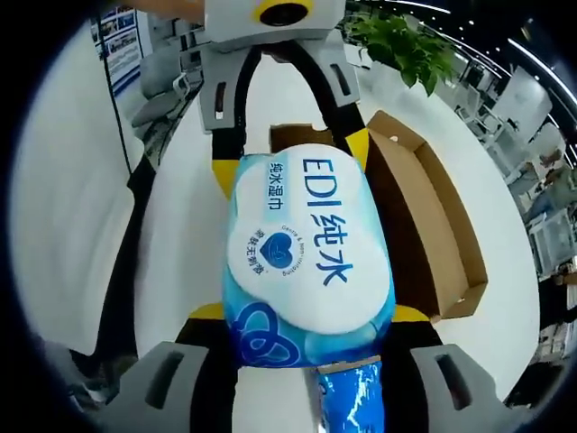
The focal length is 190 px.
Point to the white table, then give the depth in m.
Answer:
[177, 234], 0.255 m

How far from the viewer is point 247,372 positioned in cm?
18.1

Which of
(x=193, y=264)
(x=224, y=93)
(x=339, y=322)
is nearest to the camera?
(x=339, y=322)

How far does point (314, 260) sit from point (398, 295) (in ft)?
0.653

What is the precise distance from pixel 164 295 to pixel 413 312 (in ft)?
0.985

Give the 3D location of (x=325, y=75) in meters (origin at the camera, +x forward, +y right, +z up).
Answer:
(0.102, 0.016, 0.100)

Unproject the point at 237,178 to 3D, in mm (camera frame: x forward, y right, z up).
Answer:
(104, -38, 25)

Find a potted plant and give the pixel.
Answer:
(401, 45)

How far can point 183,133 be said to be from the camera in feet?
1.183

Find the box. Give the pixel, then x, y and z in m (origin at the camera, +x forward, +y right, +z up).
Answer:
(437, 225), at (0.228, 0.198, -0.008)

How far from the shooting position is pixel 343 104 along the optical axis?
11.6 centimetres

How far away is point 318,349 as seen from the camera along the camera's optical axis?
68 mm

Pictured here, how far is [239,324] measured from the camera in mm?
70

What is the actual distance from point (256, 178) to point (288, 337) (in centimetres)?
8.2

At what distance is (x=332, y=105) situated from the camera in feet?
0.378

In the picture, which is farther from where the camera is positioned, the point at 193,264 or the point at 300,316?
the point at 193,264

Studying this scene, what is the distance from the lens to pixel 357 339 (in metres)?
0.069

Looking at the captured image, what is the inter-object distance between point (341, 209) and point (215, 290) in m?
0.218

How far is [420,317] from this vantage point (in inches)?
2.93

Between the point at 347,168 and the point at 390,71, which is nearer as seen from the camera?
the point at 347,168
